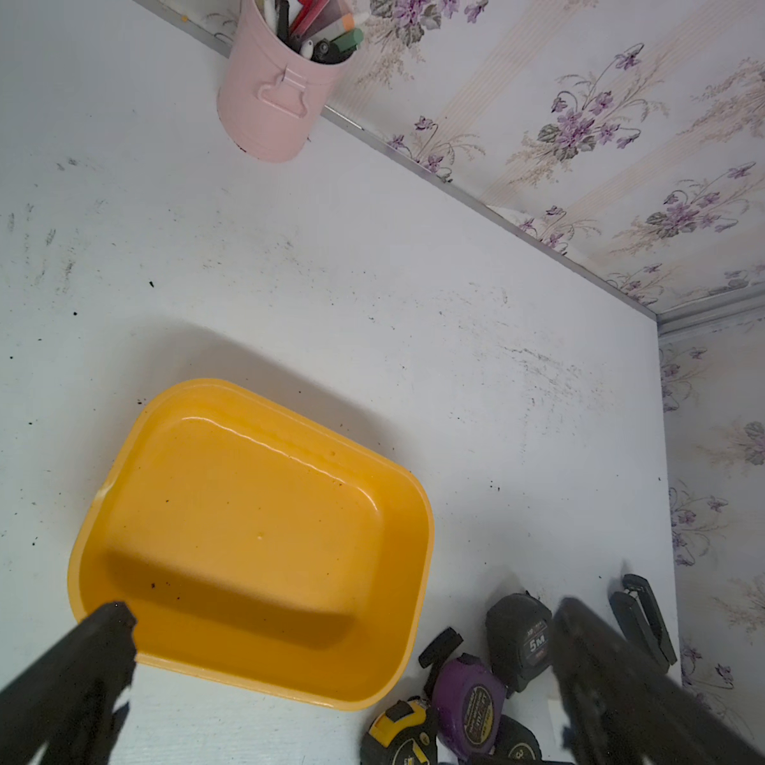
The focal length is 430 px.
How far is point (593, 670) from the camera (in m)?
0.080
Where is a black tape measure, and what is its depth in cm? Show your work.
Location: (398, 739)
Endpoints: (367, 730), (437, 730)
Size in the image = 437 - 367 = 70 px
Physical size ~ 6.1 cm
Distance from the camera = focal length * physical size / size in the image = 430 * 6.1 / 70 = 37.5 cm
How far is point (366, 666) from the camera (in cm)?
33.5
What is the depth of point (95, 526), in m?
0.259
